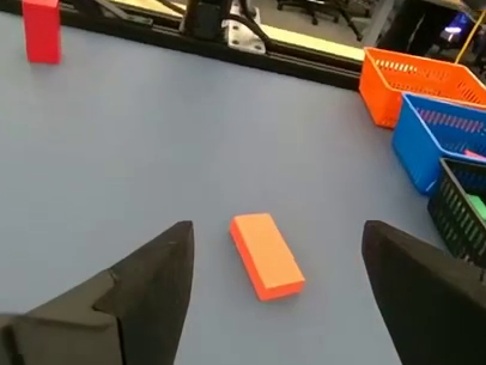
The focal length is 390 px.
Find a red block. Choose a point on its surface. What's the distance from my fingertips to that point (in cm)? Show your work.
Where the fingertips would meet: pixel (278, 235), depth ≈ 10.9 cm
Red block: pixel (38, 4), depth ≈ 35.9 cm
Ahead = object depth - fingertip depth = 35.9 - 10.9 = 25.0 cm
Right of the fingertips ≈ -19.9 cm
Down from the fingertips ≈ -17.3 cm
Total distance = sqrt(ahead^2 + right^2 + down^2) = sqrt(25.0^2 + (-19.9)^2 + (-17.3)^2) = 36.3 cm
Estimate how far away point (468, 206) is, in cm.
28.7
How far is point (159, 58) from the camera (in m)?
0.47
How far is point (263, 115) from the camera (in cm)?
41.9
